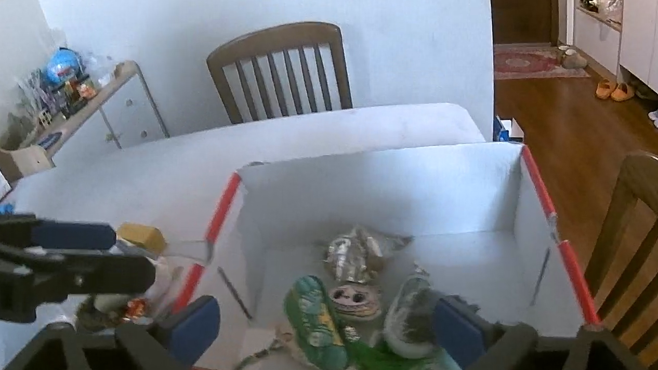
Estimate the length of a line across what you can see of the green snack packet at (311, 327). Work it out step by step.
True size ≈ 3.6 cm
Opposite edges: (293, 335), (335, 319)
Size in pixels = sqrt((335 - 293)^2 + (335 - 319)^2) = 45 px
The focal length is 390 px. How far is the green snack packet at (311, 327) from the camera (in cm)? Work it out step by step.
Depth = focal length * true size / size in pixels = 390 * 3.6 / 45 = 31.2 cm
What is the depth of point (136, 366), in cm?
6.7
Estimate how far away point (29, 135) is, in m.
0.95
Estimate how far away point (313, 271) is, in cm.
39.7
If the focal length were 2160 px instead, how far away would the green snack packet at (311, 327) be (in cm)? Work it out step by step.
Depth = focal length * true size / size in pixels = 2160 * 3.6 / 45 = 172.8 cm
